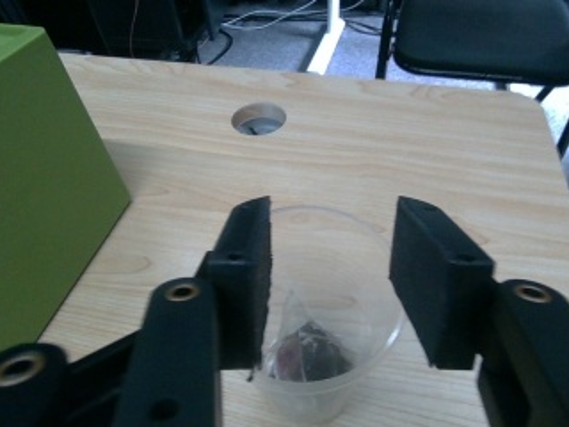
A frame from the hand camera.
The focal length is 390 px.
> distance camera the spot at pixel (x=336, y=233)
around 15.9 centimetres
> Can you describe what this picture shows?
A black two-fingered gripper is positioned around a clear cup with a small dark item inside, on a light wooden table with a green object to the left and a black chair behind.
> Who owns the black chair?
The photo can't tell me that.
> The spot at pixel (x=123, y=43): how much farther than the spot at pixel (x=31, y=230)?
around 122.3 centimetres
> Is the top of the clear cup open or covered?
It looks open.
> Given the spot at pixel (x=461, y=171) and the spot at pixel (x=212, y=70), return the one farther from the camera.
the spot at pixel (x=212, y=70)
> Work out which of the spot at pixel (x=54, y=25) and the dark pyramid tea bag located at (x=310, y=351) is closer to the camera.
the dark pyramid tea bag located at (x=310, y=351)
